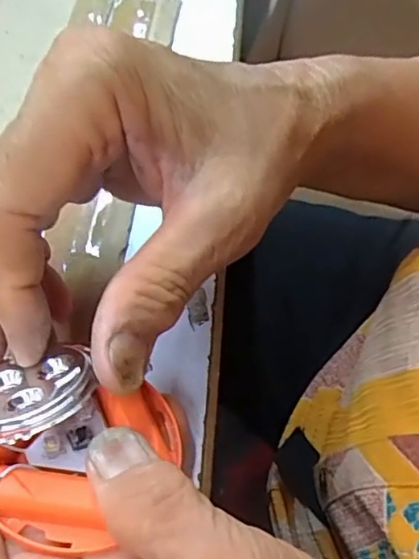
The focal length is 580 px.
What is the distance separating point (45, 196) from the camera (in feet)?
0.533

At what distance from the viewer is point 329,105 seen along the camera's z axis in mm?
213

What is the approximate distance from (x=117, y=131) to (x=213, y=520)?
107 millimetres

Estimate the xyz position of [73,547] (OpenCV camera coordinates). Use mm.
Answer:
(-39, 77, 156)

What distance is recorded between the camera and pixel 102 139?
6.54 inches

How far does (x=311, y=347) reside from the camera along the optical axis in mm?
441

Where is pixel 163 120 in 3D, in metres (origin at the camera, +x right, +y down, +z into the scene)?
(-0.013, -0.043, 0.169)

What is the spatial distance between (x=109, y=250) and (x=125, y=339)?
0.332 feet

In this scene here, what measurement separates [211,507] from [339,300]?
31.7cm

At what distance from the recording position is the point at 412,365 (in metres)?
0.263

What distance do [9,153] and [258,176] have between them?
2.78 inches

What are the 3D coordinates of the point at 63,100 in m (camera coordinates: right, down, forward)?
(-0.039, -0.046, 0.159)

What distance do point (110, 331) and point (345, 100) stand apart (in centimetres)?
12.4

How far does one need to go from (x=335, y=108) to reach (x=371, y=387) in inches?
5.21

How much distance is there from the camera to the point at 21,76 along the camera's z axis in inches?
11.99

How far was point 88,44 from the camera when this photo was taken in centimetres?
16.0

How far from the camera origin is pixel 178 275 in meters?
0.167

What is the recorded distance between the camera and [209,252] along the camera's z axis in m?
0.170
